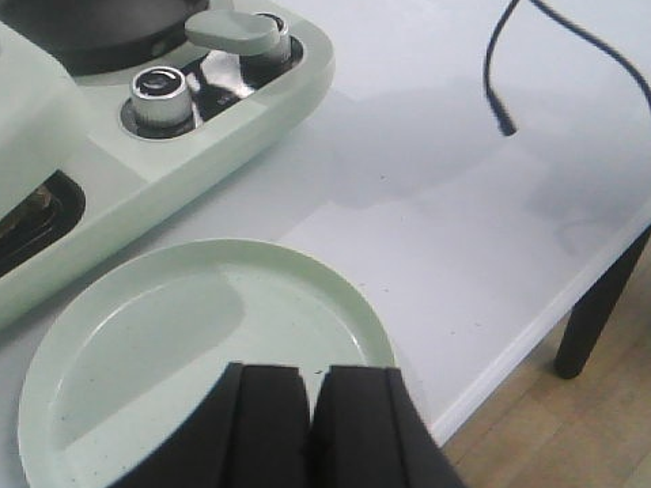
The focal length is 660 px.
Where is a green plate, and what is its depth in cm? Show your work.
Position in the image: (137, 350)
Endpoints: (20, 420), (342, 279)
Span in the image = √((342 − 20)² + (420 − 279)²) = 352 px
Real span ≈ 17.7 cm
Depth = focal length × real span / span in the image = 660 × 17.7 / 352 = 33.2 cm
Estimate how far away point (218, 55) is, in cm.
43.3
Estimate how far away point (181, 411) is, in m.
0.339
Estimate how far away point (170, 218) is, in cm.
42.6
